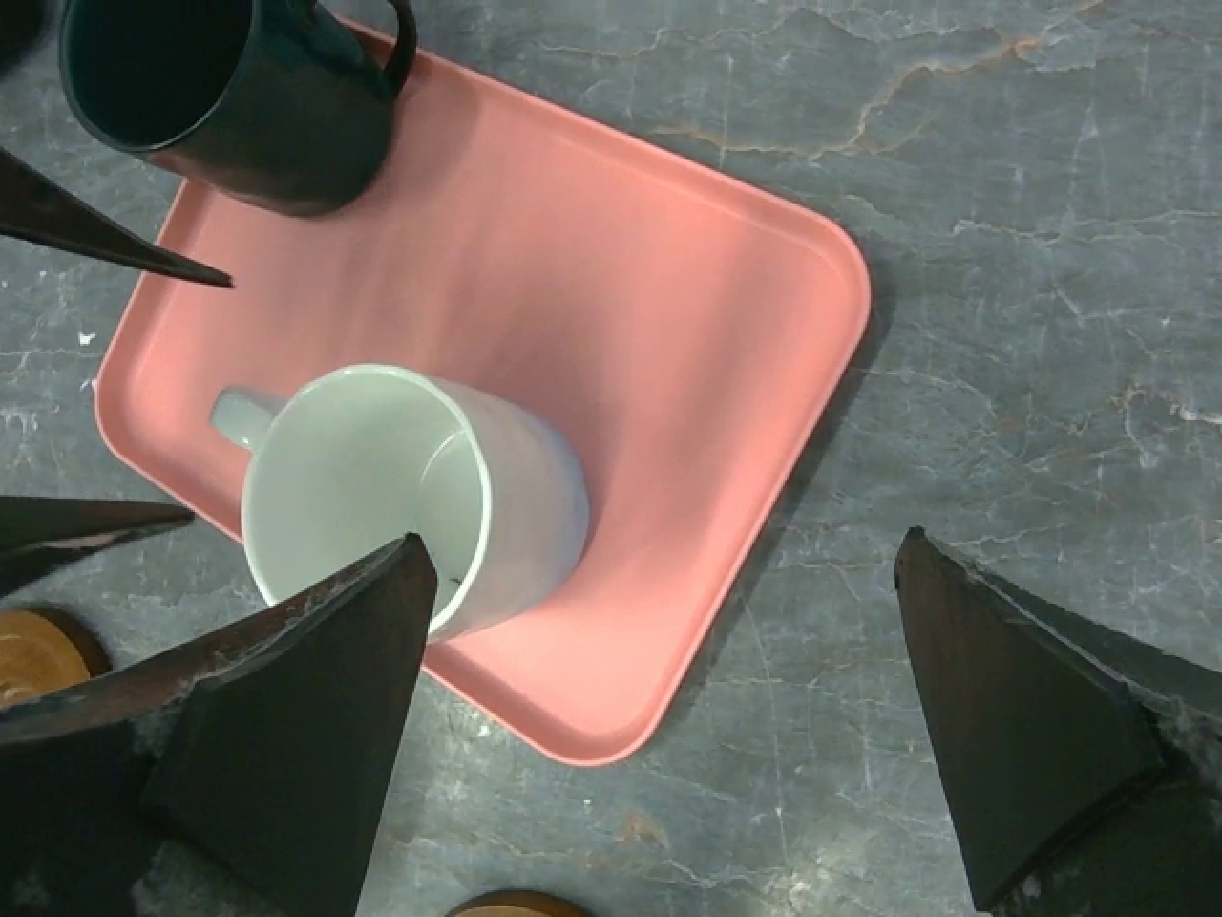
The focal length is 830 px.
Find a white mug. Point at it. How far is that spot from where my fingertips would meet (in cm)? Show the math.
Where the fingertips would meet: at (663, 554), depth ≈ 15.0 cm
White mug: at (398, 453), depth ≈ 30.6 cm
Ahead = object depth − fingertip depth = 30.6 − 15.0 = 15.6 cm
Right of the fingertips ≈ -10.0 cm
Down from the fingertips ≈ -2.0 cm
Distance = √(ahead² + right² + down²) = √(15.6² + (-10.0)² + (-2.0)²) = 18.6 cm
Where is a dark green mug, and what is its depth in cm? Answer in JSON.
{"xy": [233, 90], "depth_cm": 27.5}
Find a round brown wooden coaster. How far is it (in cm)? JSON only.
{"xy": [25, 650], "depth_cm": 38.8}
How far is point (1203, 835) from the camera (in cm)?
6.5
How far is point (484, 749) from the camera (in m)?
0.329
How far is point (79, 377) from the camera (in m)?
0.402
